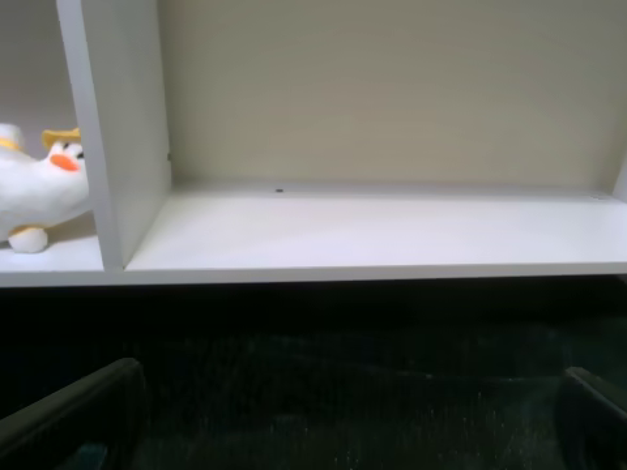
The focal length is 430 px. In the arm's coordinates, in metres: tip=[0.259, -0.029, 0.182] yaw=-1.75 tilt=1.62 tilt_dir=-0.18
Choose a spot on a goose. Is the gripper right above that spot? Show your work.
Goose: pixel (0, 189)
Spot straight below the gripper: below the picture
Offset right in the picture ≈ -0.233 m
Offset up in the picture ≈ 0.185 m
Picture right, in the arm's axes = (cos(yaw), sin(yaw)) = (cos(-1.75), sin(-1.75)) = (-0.178, -0.984)
Picture up, in the arm's axes = (-sin(yaw), cos(yaw)) = (0.984, -0.178)
Move = offset right × picture right + offset up × picture up = -0.233 × (-0.178, -0.984) + 0.185 × (0.984, -0.178) = (0.224, 0.196) m
Goal = tip + move = (0.259, -0.029) + (0.224, 0.196) = (0.483, 0.167) m
Length of the move = √(0.224² + 0.196²) = 0.298 m
Lined up (within 0.02 m)? 0.298 ≥ 0.02, so no
